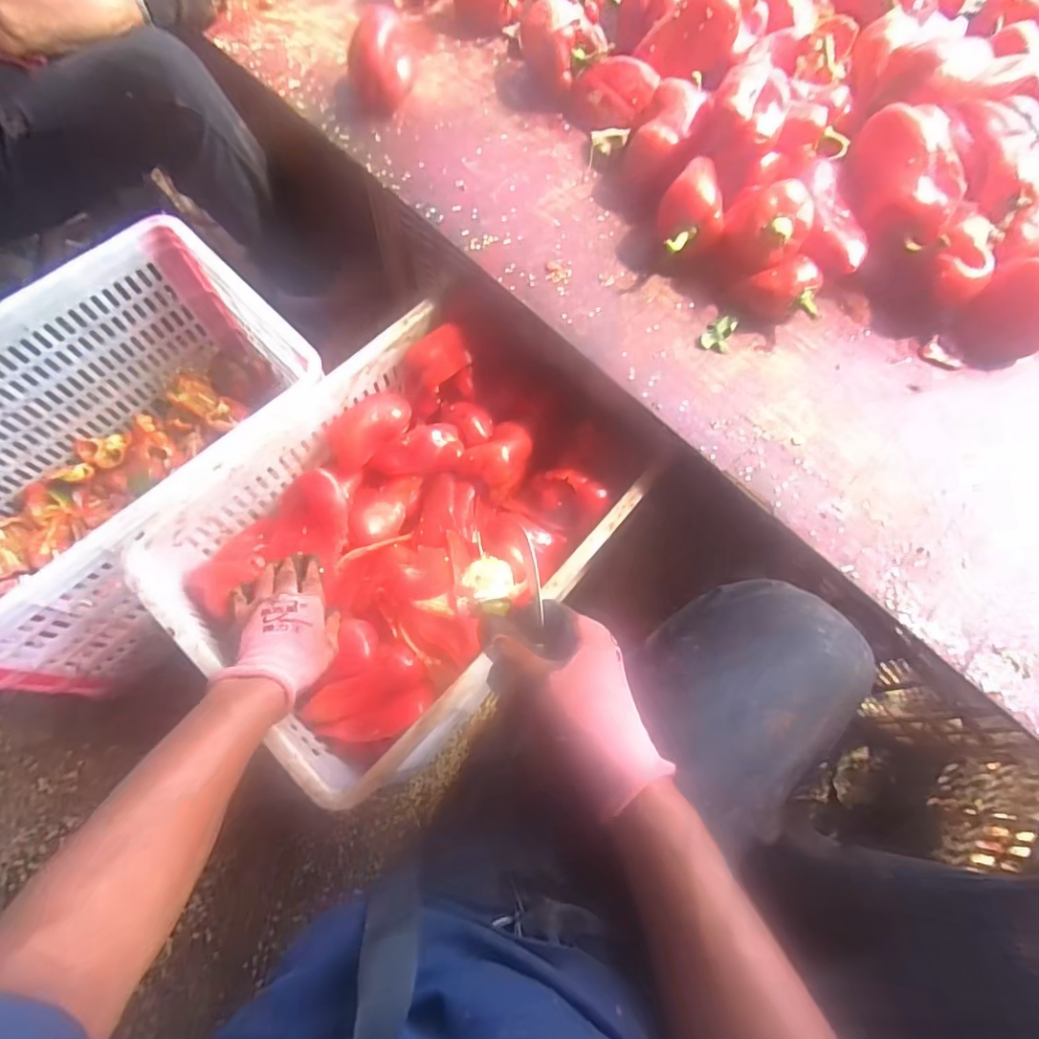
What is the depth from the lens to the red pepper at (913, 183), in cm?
55.5
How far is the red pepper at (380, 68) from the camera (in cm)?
69.5
